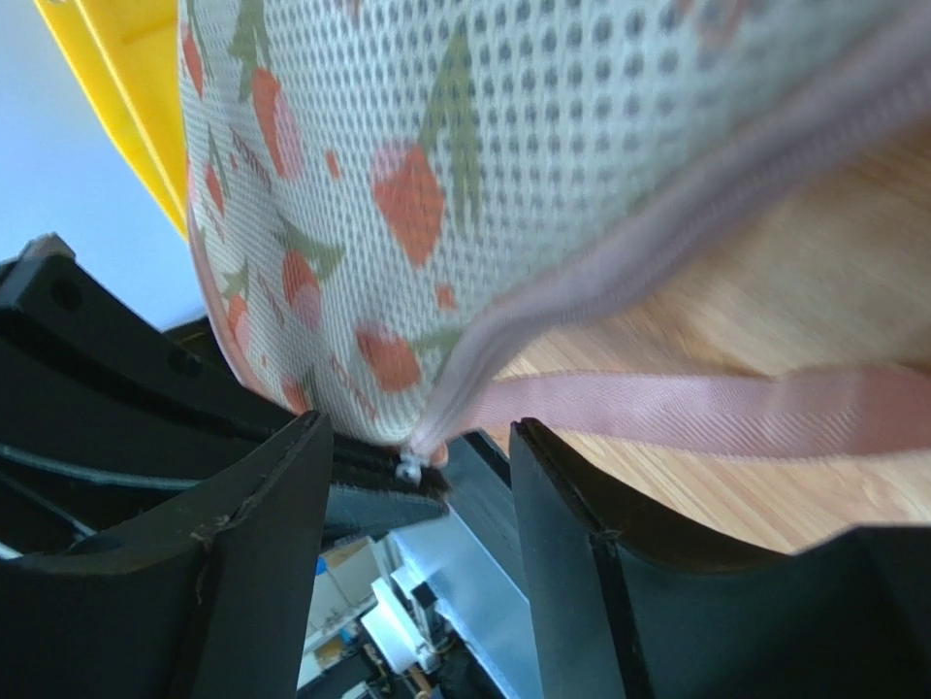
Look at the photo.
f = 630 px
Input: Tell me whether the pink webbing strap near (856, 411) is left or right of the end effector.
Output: right
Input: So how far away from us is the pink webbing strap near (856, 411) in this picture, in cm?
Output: 13.1
